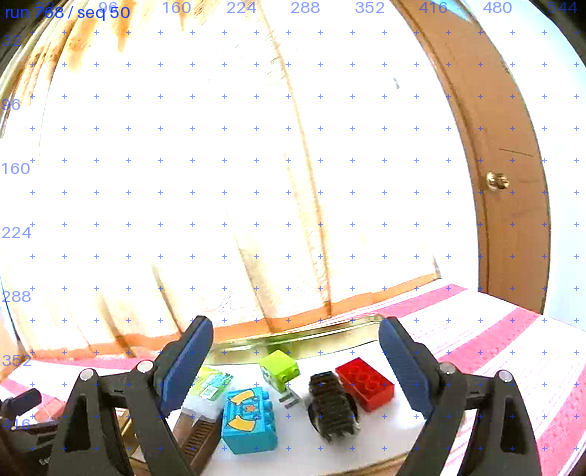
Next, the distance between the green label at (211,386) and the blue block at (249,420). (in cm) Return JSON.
{"result_cm": 6.6}

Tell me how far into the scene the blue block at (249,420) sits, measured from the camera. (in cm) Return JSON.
{"result_cm": 14.7}

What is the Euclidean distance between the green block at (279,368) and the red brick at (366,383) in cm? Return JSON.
{"result_cm": 9.5}

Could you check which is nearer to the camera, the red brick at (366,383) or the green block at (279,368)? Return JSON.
{"result": "red brick"}

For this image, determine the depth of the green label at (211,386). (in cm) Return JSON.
{"result_cm": 19.2}

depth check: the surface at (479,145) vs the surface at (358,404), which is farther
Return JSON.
{"result": "surface at (479,145)"}

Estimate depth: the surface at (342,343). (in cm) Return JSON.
{"result_cm": 27.4}

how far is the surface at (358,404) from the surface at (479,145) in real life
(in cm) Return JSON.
{"result_cm": 77.1}

